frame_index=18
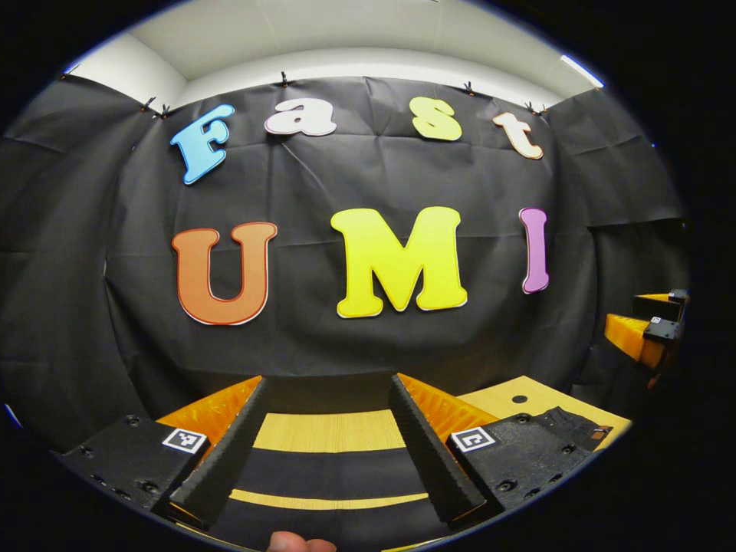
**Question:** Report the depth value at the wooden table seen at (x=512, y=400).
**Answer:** 51.2 cm.

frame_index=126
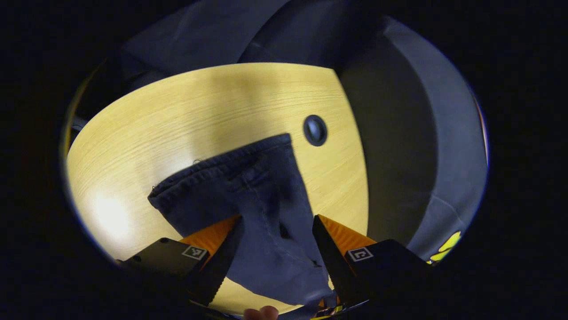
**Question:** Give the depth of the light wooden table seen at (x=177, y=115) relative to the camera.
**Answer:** 15.4 cm.

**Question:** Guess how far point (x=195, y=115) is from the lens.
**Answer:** 17.0 cm.

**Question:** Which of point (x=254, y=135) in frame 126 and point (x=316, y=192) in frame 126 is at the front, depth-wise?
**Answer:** Point (x=254, y=135) in frame 126.

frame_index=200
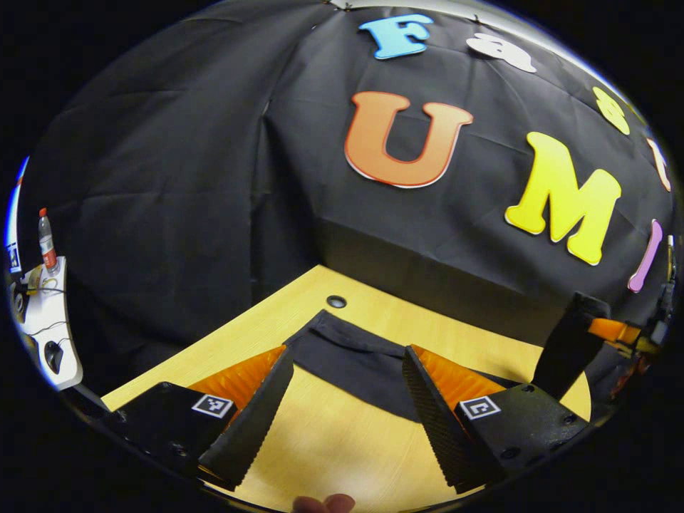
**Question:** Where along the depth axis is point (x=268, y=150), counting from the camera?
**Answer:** 61.3 cm.

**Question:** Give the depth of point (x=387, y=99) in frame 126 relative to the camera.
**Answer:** 22.9 cm.

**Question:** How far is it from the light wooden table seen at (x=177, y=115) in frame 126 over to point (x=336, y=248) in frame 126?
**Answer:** 25.5 cm.

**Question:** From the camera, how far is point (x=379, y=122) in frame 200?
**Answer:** 48.2 cm.

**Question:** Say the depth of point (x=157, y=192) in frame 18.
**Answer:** 49.0 cm.

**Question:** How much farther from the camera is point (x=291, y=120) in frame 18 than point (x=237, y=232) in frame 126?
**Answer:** 40.7 cm.

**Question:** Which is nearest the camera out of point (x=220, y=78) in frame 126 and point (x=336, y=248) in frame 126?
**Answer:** Point (x=336, y=248) in frame 126.

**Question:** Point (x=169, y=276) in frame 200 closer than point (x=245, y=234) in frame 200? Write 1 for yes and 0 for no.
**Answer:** 1

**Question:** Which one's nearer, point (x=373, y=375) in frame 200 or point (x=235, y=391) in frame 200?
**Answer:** Point (x=235, y=391) in frame 200.

